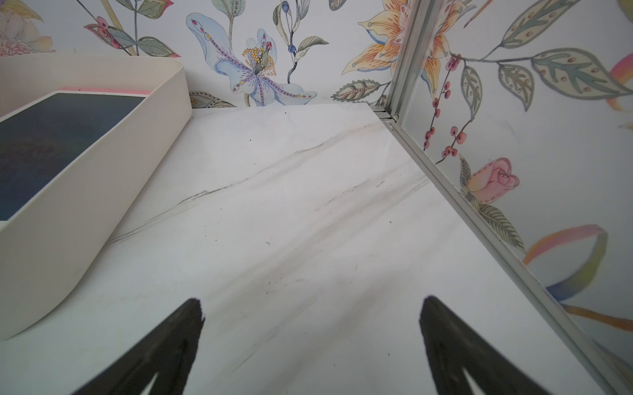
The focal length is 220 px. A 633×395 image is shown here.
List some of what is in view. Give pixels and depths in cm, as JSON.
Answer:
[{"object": "tablet screen", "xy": [51, 144], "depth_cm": 25.1}, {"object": "box wall", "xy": [86, 204], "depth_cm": 17.6}]

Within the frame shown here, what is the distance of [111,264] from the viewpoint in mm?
194

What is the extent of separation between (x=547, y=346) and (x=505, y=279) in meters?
0.05

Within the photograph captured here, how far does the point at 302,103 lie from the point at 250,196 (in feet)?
0.93

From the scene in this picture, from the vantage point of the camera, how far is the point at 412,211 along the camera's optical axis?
264 mm

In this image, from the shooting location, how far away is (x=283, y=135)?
0.36 m

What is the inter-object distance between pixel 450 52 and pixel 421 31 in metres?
0.07

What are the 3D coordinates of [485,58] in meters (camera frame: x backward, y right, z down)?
(-0.314, 0.251, -0.174)

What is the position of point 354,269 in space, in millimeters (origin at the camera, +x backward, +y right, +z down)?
(-206, 43, 69)

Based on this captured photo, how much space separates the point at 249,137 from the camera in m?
0.35

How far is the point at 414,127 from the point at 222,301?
1.484 ft

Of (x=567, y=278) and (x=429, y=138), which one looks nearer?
(x=567, y=278)

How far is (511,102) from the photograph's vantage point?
0.28m

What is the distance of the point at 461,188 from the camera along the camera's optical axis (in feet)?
1.18

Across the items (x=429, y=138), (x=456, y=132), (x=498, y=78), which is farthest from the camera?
(x=429, y=138)

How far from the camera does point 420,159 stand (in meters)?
0.39

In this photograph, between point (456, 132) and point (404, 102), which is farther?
point (404, 102)

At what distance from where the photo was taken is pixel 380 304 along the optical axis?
18.5 cm
